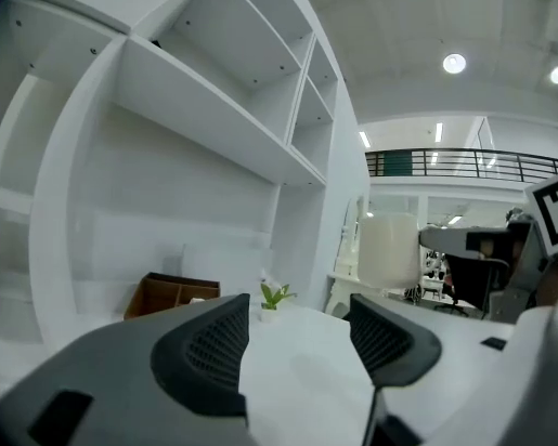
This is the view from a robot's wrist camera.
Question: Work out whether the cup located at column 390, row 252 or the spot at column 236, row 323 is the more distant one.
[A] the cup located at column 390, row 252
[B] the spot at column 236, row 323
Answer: [A]

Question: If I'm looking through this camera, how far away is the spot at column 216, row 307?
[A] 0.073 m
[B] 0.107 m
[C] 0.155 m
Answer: [A]

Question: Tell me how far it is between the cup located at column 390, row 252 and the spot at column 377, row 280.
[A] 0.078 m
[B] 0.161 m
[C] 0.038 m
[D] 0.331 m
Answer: [C]

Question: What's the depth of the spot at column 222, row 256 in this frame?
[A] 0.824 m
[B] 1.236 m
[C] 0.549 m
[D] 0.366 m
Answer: [C]

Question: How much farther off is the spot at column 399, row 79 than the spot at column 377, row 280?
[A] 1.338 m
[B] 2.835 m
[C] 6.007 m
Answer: [B]

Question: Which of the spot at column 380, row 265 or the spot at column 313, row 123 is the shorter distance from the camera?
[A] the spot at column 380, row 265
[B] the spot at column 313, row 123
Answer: [A]

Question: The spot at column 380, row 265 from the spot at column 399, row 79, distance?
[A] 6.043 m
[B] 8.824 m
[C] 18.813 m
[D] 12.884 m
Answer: [A]

